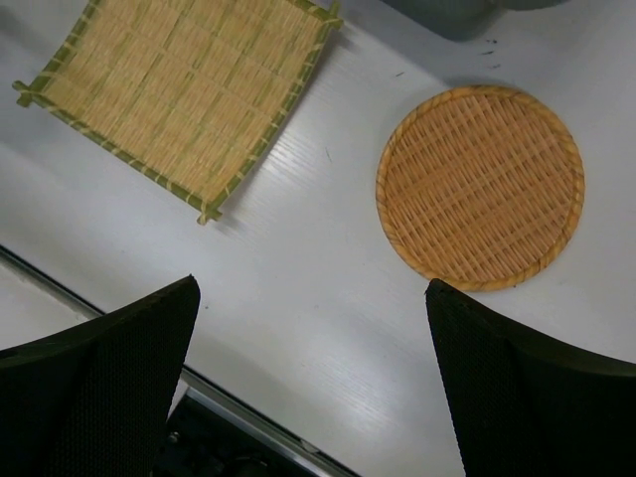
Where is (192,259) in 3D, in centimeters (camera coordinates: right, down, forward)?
(-13.0, 2.3, 37.5)

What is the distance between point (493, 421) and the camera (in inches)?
3.48

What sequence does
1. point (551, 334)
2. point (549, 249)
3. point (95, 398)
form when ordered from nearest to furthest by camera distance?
point (95, 398) → point (549, 249) → point (551, 334)

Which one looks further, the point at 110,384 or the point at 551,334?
the point at 551,334

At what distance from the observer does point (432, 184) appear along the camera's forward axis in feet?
1.130

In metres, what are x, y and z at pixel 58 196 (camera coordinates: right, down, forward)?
(-0.263, -0.039, 0.378)

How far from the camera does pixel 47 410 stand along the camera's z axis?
0.227 feet

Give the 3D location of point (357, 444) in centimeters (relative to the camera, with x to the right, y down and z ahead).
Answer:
(3.0, 20.4, 37.8)

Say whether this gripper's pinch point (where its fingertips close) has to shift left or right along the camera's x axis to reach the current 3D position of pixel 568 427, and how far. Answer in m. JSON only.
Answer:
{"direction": "right", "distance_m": 0.044}

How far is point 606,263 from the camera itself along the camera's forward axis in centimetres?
35.6

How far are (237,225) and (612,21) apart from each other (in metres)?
0.386

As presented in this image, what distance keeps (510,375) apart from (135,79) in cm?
39.9

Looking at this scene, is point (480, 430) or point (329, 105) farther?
point (329, 105)

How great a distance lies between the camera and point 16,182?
1.245ft

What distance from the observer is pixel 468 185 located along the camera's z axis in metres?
0.345

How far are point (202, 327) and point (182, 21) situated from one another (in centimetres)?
28.9

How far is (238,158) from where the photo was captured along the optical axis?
36.3 cm

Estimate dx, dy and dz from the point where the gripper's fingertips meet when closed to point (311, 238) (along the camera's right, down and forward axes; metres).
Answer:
(-0.009, -0.016, 0.219)

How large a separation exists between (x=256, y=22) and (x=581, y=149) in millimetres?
318

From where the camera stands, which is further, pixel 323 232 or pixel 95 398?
pixel 323 232

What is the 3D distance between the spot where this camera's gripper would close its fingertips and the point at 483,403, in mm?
74

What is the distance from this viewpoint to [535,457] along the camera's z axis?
7.3cm

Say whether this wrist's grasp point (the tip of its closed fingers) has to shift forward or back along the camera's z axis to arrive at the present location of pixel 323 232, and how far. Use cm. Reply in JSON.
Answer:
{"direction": "forward", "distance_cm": 21.8}

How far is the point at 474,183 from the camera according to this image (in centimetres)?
34.4

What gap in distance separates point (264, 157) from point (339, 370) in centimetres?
21.5

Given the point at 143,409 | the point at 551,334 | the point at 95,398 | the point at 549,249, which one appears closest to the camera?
the point at 95,398

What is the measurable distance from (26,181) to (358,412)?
39.6 cm
